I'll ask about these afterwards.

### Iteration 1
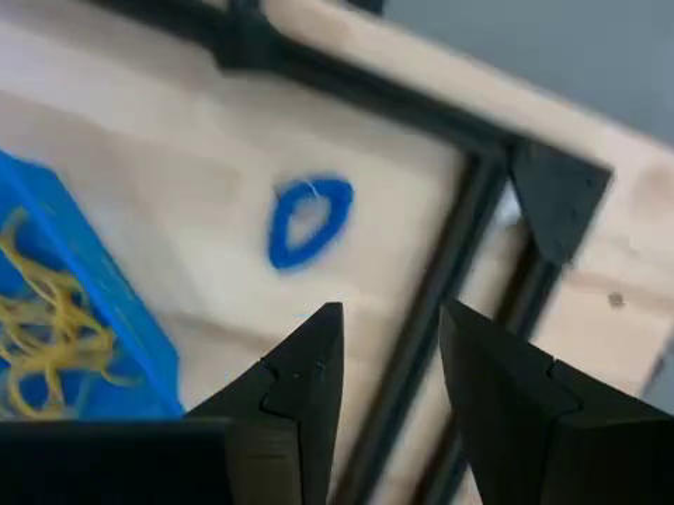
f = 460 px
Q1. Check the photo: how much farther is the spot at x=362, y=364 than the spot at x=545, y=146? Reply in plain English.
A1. With the spot at x=545, y=146 set to zero depth, the spot at x=362, y=364 sits at 48 mm.

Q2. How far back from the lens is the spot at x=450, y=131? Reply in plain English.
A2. The z-distance from the camera to the spot at x=450, y=131 is 236 mm.


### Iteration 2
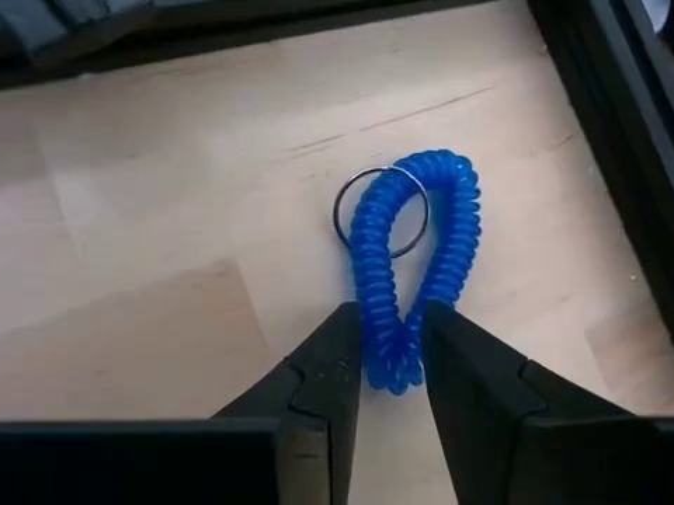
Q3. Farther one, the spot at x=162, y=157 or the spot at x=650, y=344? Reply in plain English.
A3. Of the spot at x=162, y=157 and the spot at x=650, y=344, the camera is farther from the spot at x=650, y=344.

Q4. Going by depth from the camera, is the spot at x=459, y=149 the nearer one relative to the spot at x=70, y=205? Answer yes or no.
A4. no

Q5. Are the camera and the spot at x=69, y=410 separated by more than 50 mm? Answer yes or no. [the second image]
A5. yes

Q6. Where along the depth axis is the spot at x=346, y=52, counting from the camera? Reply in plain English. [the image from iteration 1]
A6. The range from the camera to the spot at x=346, y=52 is 238 mm.

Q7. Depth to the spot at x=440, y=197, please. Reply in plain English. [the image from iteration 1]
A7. Measured from the camera, the spot at x=440, y=197 is 261 mm away.

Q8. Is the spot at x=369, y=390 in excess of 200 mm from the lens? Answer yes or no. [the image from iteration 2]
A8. no

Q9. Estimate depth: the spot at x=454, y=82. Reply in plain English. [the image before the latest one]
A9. The range from the camera to the spot at x=454, y=82 is 246 mm.

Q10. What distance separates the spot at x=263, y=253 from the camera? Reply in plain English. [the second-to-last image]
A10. The z-distance from the camera to the spot at x=263, y=253 is 261 mm.

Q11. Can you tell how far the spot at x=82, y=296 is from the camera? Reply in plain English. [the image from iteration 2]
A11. Seen from the camera, the spot at x=82, y=296 lies at a depth of 101 mm.

